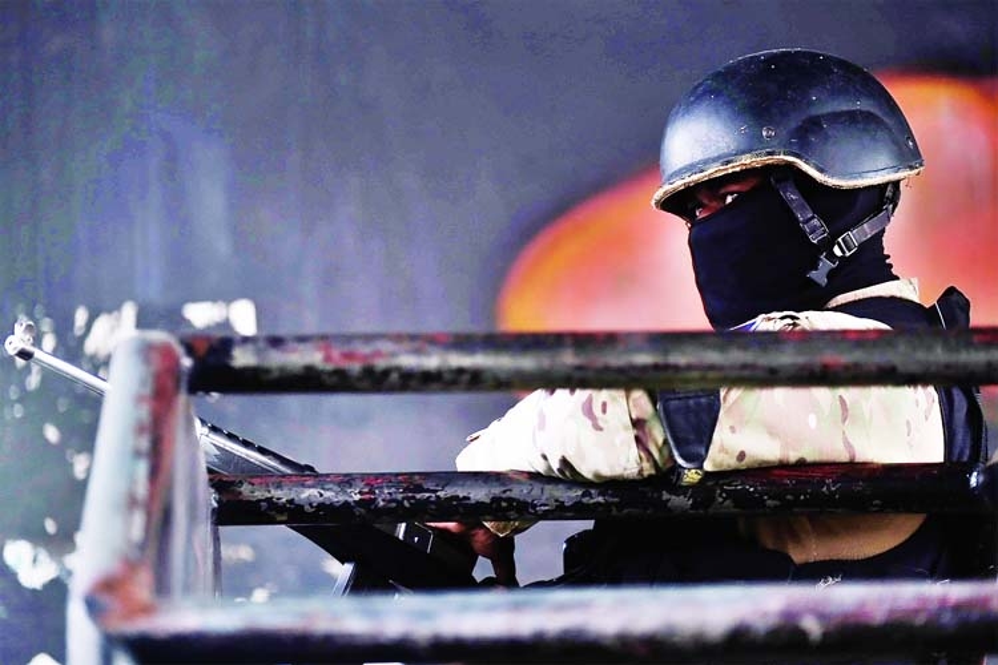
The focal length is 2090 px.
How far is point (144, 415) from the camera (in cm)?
137.4
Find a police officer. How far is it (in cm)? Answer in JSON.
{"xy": [765, 269], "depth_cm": 226.2}
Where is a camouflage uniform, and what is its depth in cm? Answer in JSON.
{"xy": [736, 439], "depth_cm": 191.0}
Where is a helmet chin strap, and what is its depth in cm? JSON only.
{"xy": [821, 229], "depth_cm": 223.6}
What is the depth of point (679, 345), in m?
1.416
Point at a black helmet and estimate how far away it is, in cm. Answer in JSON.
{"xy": [788, 124], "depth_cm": 225.4}
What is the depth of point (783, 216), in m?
2.256
